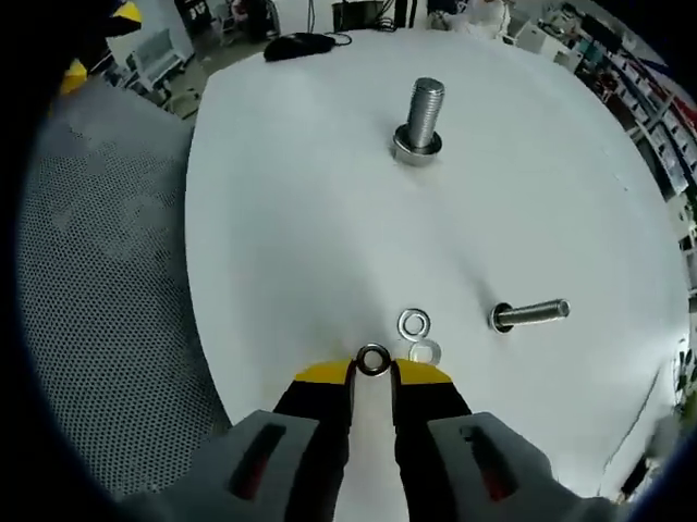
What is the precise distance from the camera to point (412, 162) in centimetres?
15.9

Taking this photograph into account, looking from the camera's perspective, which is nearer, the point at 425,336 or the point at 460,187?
the point at 425,336

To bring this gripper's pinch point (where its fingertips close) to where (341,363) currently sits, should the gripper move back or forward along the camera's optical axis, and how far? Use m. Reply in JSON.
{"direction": "back", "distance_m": 0.030}

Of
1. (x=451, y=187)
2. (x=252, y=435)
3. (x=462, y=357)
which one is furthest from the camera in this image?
(x=451, y=187)

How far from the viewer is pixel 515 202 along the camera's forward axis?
6.15 inches

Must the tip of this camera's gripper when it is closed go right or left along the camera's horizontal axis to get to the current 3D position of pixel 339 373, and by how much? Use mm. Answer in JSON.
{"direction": "left", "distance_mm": 22}

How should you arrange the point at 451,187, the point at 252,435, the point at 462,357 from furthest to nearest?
the point at 451,187 > the point at 462,357 > the point at 252,435

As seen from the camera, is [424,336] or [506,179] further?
[506,179]

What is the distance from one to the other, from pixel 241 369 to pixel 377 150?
0.613 ft

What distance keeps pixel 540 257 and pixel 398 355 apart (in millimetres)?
135

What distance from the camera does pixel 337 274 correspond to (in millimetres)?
139

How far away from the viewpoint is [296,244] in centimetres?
14.4

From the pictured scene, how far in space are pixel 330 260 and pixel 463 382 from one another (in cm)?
11.4

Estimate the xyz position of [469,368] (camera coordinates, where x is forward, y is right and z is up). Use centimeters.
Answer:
(12.2, 6.6, -6.7)

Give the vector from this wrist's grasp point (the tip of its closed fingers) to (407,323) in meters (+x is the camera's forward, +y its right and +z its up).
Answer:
(0.003, 0.015, 0.019)

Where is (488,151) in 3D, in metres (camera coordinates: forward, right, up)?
(0.172, 0.114, 0.101)

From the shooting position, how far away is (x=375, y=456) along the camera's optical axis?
106mm

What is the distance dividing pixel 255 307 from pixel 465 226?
15.1 centimetres

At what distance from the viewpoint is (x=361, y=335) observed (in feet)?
0.423

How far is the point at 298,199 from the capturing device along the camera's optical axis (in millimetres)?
154

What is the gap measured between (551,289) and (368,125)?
8.09 inches

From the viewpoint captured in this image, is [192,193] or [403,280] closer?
[403,280]

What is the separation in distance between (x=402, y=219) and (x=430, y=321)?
68mm

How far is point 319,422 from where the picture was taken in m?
0.056

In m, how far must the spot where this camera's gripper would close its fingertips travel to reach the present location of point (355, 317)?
0.028

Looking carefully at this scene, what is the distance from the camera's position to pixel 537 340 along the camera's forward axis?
0.125 m

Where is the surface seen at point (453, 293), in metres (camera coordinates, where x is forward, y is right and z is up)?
(0.136, 0.056, -0.020)
